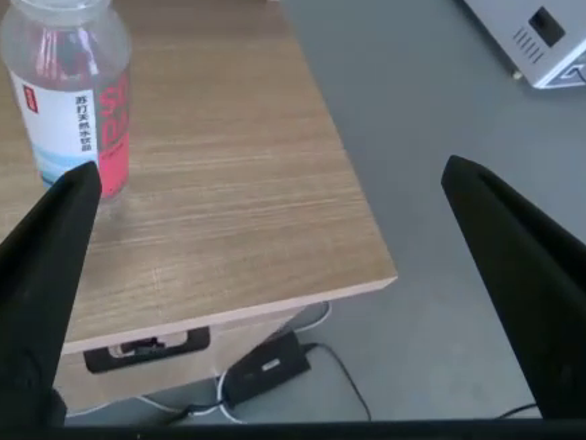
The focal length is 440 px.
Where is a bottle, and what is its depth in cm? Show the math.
Position in the image: (62, 35)
Opposite edges: (10, 77), (128, 77)
Size in pixels = 128 − 10 = 118 px
Physical size ≈ 5.1 cm
Depth = focal length × physical size / size in pixels = 440 × 5.1 / 118 = 19.0 cm
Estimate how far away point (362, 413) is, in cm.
103.3
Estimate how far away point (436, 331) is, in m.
1.174
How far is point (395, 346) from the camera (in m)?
1.131
